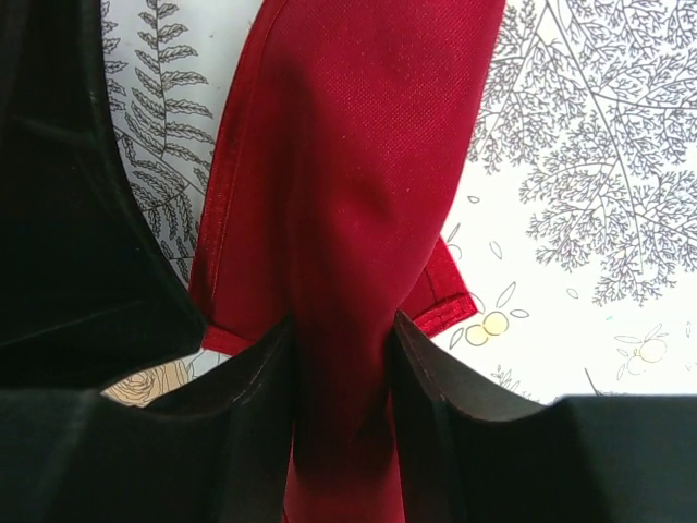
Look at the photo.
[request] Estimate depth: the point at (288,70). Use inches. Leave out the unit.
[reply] 4
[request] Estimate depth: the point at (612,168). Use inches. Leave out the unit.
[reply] 5
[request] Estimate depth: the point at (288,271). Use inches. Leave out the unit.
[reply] 5
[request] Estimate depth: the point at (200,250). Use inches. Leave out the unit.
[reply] 6
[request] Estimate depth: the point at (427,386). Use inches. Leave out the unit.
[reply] 3
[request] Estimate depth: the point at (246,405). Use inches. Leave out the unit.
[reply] 3
